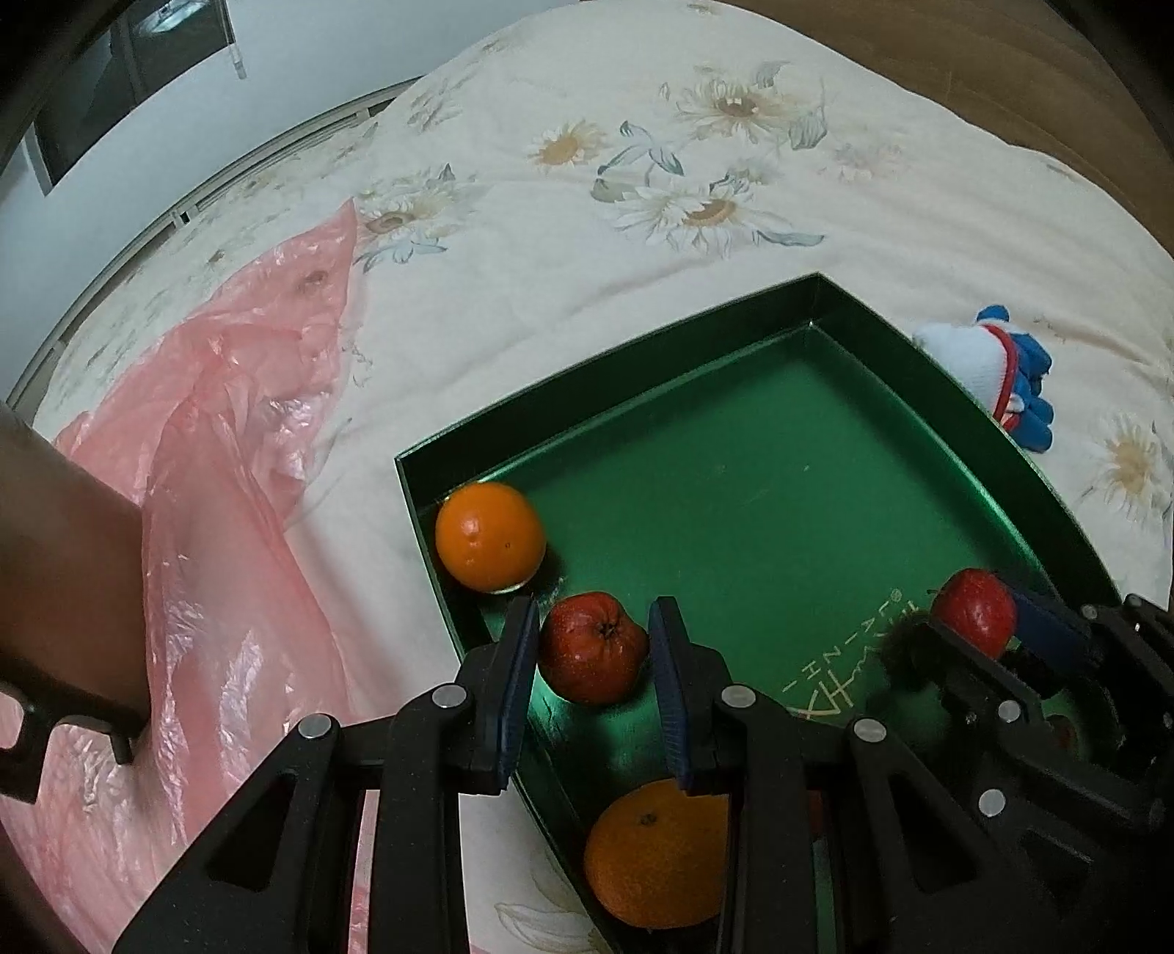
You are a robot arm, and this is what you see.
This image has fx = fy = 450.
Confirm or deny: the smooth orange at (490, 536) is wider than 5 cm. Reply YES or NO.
NO

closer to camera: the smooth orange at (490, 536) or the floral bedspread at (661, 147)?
The smooth orange

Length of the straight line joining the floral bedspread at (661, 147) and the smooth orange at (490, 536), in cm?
40.2 cm

